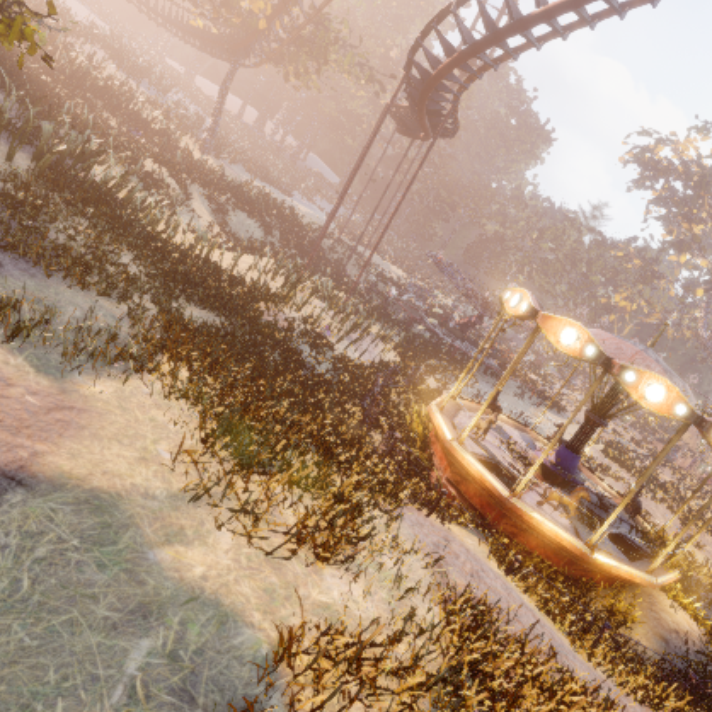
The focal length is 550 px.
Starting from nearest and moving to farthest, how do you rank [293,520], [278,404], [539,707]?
[539,707]
[293,520]
[278,404]

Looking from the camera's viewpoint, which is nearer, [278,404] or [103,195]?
[278,404]

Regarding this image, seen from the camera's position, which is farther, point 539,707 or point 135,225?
point 135,225

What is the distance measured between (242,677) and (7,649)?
1692 mm

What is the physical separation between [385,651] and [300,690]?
150 centimetres

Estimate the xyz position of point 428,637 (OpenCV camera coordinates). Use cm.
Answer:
(79, 308, 555)

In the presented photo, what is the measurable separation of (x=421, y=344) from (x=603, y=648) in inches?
812

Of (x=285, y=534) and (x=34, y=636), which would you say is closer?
(x=34, y=636)

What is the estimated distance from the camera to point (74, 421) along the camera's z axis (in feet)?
21.7

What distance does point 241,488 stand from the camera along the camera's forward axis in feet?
20.8

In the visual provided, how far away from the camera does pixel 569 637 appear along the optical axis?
29.6 ft

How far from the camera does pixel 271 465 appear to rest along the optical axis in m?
7.59

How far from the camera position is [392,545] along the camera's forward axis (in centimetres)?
757

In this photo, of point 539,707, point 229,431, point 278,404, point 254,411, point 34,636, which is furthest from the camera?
point 278,404

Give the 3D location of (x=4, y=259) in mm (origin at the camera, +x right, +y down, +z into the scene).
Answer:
(-5443, -1408, 9574)

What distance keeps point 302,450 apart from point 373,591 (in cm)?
294

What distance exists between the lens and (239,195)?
3441 centimetres

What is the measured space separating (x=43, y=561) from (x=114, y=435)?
2187mm

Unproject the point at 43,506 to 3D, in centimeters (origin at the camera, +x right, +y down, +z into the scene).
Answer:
(-281, 142, 522)

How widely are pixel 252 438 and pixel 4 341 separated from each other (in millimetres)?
3186

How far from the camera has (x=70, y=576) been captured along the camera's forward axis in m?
4.65

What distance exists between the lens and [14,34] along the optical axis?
6.79m

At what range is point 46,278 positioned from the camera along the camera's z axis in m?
9.76
